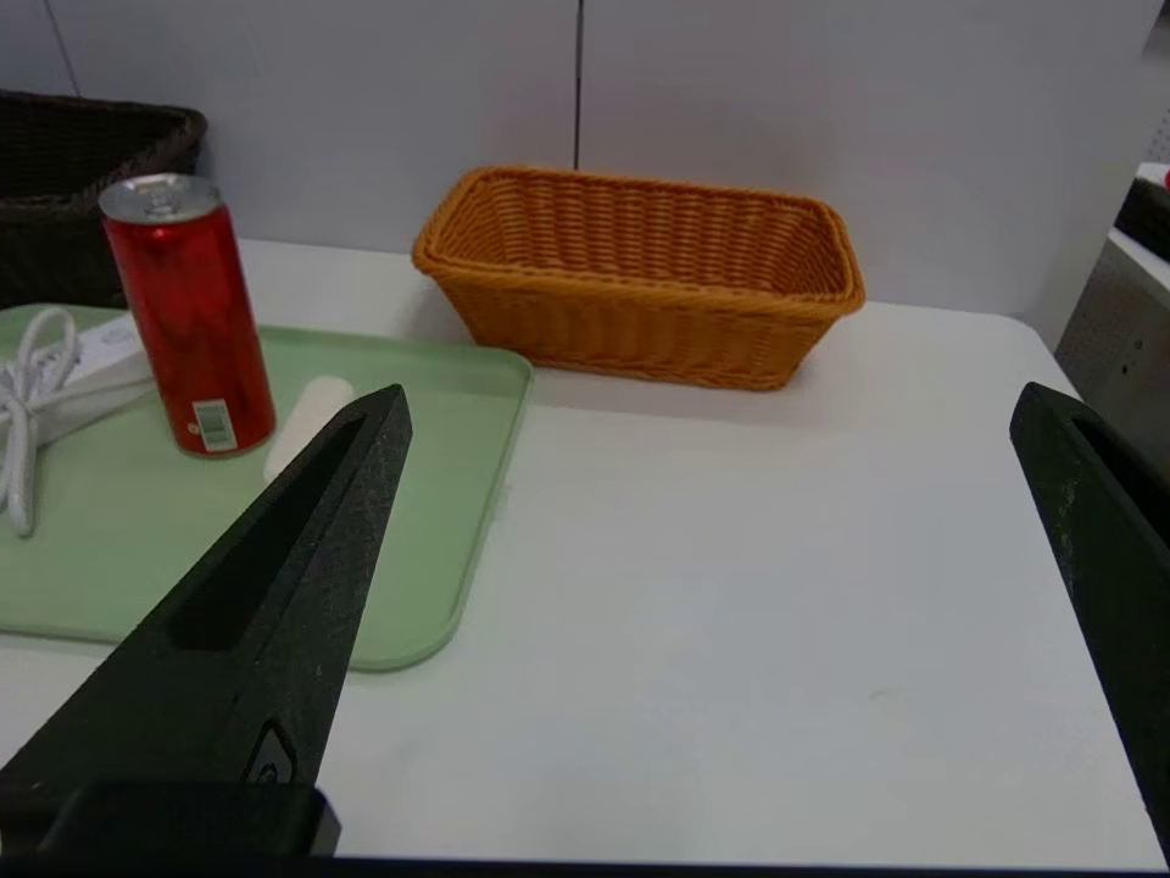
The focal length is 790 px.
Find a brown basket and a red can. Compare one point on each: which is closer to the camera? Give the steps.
Brown basket: at (577, 251), depth: about 65.5 cm
Red can: at (165, 211), depth: about 37.1 cm
Compare the depths: 37.1 < 65.5
Closer to the camera: red can
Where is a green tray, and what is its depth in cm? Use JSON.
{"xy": [138, 504], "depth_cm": 42.5}
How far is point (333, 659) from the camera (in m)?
0.090
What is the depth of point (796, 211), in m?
0.625
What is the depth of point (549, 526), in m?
0.438
